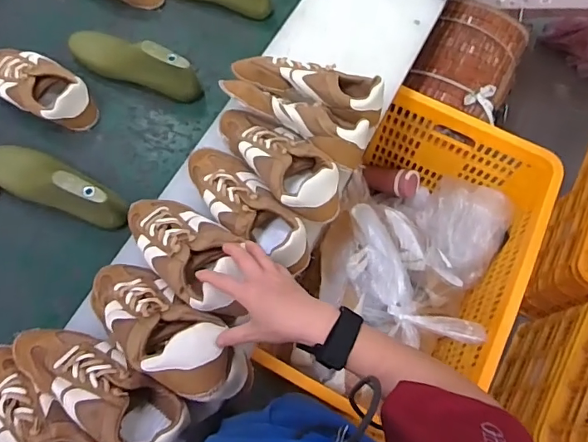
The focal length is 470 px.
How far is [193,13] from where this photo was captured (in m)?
0.952

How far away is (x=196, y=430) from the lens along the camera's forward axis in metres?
0.542

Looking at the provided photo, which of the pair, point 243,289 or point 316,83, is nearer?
point 243,289

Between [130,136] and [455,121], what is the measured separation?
24.78 inches

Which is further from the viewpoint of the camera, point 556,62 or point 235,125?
point 556,62

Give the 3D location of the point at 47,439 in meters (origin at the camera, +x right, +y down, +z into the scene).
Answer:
(-0.279, 0.248, 0.532)

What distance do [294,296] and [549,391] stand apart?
3.002ft

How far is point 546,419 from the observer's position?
1.050 meters

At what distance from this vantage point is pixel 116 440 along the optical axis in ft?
1.717

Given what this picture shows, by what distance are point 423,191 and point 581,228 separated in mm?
472

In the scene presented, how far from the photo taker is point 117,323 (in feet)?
1.820

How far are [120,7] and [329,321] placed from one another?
2.633ft

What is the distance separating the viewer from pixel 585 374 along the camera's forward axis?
1.022 m

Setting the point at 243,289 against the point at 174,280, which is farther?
the point at 174,280

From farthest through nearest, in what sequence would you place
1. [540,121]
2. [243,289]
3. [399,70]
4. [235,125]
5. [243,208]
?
1. [540,121]
2. [399,70]
3. [235,125]
4. [243,208]
5. [243,289]

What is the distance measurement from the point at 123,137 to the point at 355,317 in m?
0.547

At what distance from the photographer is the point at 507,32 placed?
1.089 metres

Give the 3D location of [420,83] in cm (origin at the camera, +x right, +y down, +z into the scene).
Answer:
(27.3, -29.6, 101.2)

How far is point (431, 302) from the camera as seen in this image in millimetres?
929

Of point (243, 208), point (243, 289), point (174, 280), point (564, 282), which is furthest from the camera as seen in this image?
point (564, 282)

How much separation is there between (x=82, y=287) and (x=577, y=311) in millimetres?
1153

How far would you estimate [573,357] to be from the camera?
3.607 feet

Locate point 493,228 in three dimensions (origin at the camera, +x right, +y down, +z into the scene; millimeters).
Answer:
(395, 16, 927)
